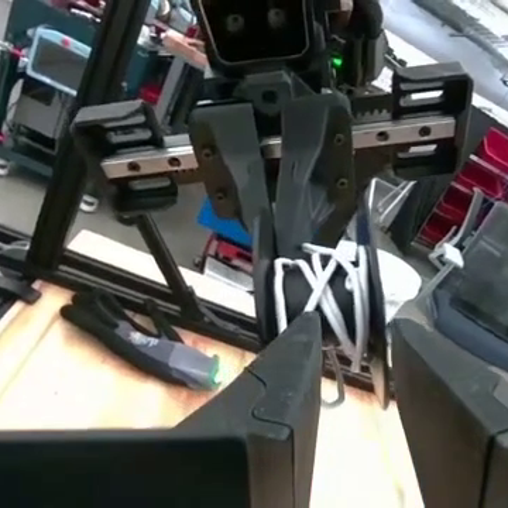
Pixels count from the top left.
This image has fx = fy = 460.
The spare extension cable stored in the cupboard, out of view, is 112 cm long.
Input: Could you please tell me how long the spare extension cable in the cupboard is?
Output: 112 cm
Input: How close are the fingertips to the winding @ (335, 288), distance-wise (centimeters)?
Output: 4.0 centimeters.
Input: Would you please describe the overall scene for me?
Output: A dark robotic gripper is positioned above a light wooden work surface, with another gripper facing the camera and a bundle of white cord by its fingers. A dark hand tool lies on the surface to the left. Behind are a black frame, red bins and assorted workshop equipment.
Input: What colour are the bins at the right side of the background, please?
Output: Red
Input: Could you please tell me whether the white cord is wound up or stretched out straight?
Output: The white cord is wound up in loops.
